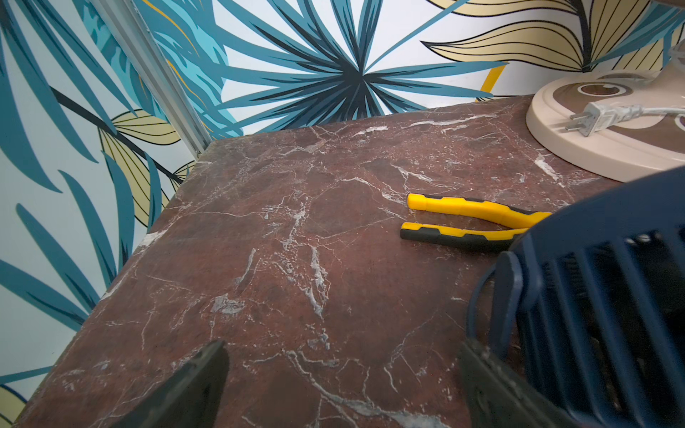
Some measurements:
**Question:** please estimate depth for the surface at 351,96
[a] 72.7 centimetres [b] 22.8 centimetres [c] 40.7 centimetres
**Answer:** [c] 40.7 centimetres

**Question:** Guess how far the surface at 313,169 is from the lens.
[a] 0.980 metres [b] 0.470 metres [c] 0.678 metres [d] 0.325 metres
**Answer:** [d] 0.325 metres

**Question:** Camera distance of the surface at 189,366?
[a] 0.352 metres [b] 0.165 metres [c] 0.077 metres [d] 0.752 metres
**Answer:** [c] 0.077 metres

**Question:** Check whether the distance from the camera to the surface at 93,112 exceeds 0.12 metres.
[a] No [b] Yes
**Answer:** [b] Yes

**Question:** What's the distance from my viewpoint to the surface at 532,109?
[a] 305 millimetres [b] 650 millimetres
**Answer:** [a] 305 millimetres

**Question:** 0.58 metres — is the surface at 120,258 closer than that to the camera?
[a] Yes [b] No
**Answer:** [a] Yes

